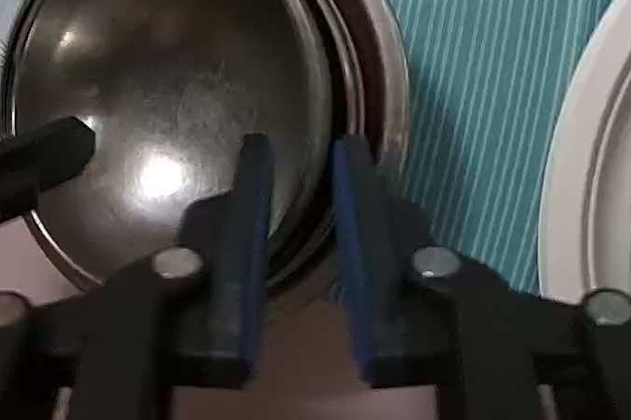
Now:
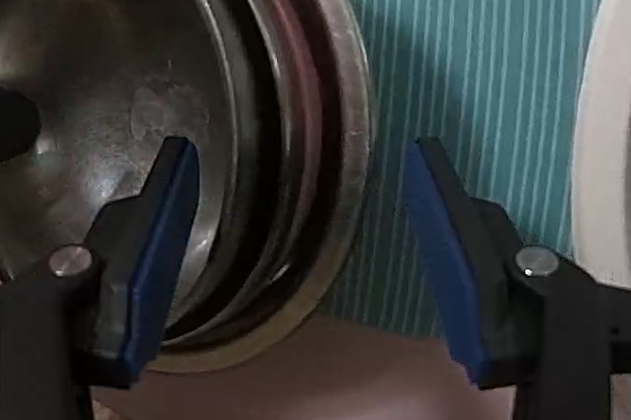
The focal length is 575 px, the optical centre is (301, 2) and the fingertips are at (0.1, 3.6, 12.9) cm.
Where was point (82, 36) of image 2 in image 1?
[149, 31]
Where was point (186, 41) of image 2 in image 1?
[248, 47]
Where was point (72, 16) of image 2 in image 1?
[145, 12]
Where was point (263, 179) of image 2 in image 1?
[322, 177]
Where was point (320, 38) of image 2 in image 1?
[372, 60]
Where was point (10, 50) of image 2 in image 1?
[81, 36]
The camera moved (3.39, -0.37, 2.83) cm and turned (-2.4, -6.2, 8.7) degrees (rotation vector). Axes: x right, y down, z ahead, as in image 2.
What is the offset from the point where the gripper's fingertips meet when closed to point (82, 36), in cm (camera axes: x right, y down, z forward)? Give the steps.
Same point in image 1: (149, 31)
Lens distortion: small
With the camera's turn undone = (149, 31) rotated by (2.4, 6.2, -8.7) degrees = (218, 24)
Parallax in x = 218 − 82 = 136 px
Pixels from centre = 218 − 301 = -83 px
Depth = (focal length × move right − pixels from centre × move ahead) ÷ parallax = (575 × 3.39 − (-83) × 2.83) ÷ 136 = (1949.25 − (-234.89)) ÷ 136 = 2184.14 ÷ 136 = 16.1 cm
Right of the camera ≈ -6.4 cm
Down from the camera ≈ 1.0 cm
From the fingertips = (right, down, depth) − fingertips = (-6.4, 1.0, 16.1) − (0.1, 3.6, 12.9) = (-6.5, -2.6, 3.2) cm
If I closed now, would that point be between the fingertips? no
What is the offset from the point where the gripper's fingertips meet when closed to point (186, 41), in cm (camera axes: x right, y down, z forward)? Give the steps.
Same point in image 1: (248, 47)
Lens distortion: small
With the camera's turn undone = (248, 47) rotated by (2.4, 6.2, -8.7) degrees = (316, 26)
Parallax in x = 316 − 186 = 130 px
Pixels from centre = 316 − 301 = 15 px
Depth = (focal length × move right − pixels from centre × move ahead) ÷ parallax = (575 × 3.39 − 15 × 2.83) ÷ 130 = (1949.25 − 42.45) ÷ 130 = 1906.8 ÷ 130 = 14.7 cm
Right of the camera = (x − centre x) × depth ÷ focal length = (186 − 301) × 14.7 ÷ 575 = -2.9 cm
Down from the camera = (y − centre y) × depth ÷ focal length = (41 − 2) × 14.7 ÷ 575 = 1.0 cm
From the fingertips = (right, down, depth) − fingertips = (-2.9, 1.0, 14.7) − (0.1, 3.6, 12.9) = (-3.0, -2.6, 1.8) cm
If I closed now, would that point be between the fingertips? no
